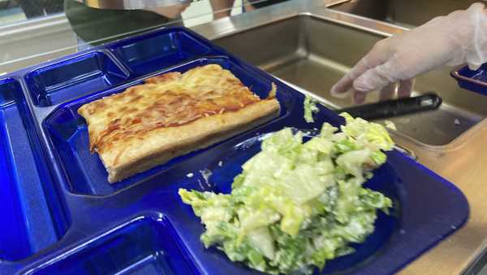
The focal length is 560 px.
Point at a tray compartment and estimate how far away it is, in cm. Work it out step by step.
Location: (92, 167)
Edges: (58, 159), (267, 79)
Size in the image = √((267 - 58)² + (159 - 79)²) = 224 px
True size ≈ 18.2 cm
Distance = focal length · true size / size in the image = 560 · 18.2 / 224 = 45.5 cm
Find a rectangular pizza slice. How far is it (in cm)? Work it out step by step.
Location: (172, 118)
Edges: (89, 141), (274, 90)
Size in the image = √((274 - 89)² + (141 - 90)²) = 192 px
True size ≈ 15.2 cm
Distance = focal length · true size / size in the image = 560 · 15.2 / 192 = 44.3 cm
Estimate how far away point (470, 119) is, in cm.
59.0
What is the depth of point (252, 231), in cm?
33.6
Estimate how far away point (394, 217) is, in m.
0.364
